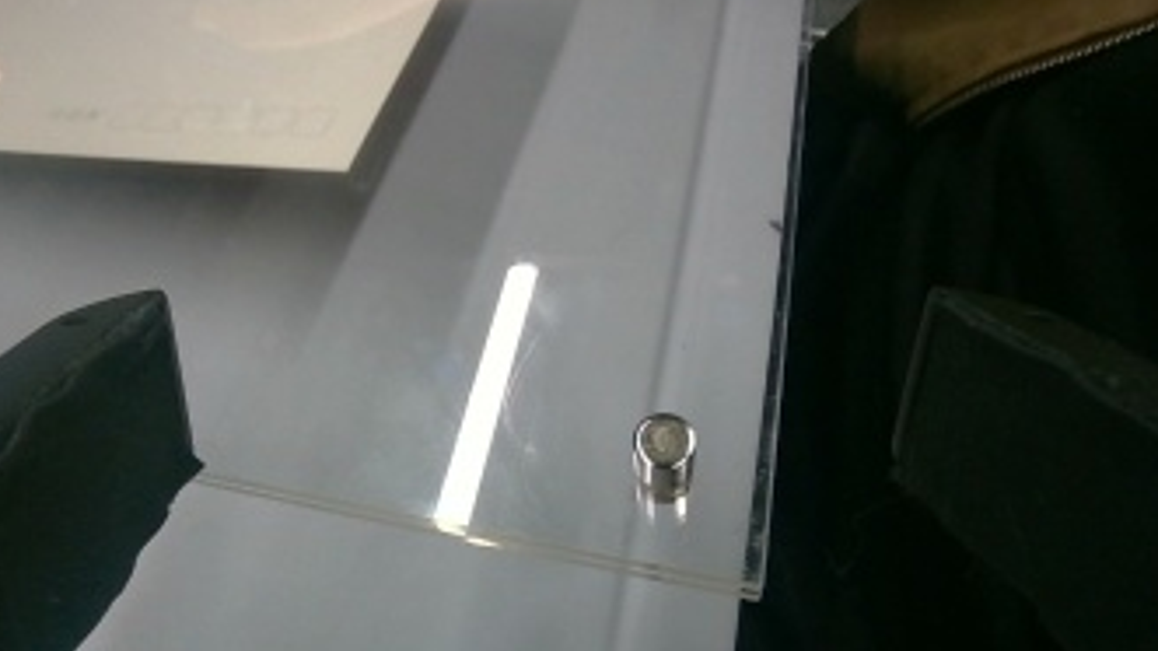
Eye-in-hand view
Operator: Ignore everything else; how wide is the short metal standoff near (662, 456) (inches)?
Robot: Approx. 0.4 in.
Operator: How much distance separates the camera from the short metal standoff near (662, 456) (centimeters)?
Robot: Approx. 15.6 cm.
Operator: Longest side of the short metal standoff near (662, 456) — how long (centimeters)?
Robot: Approx. 1.8 cm.
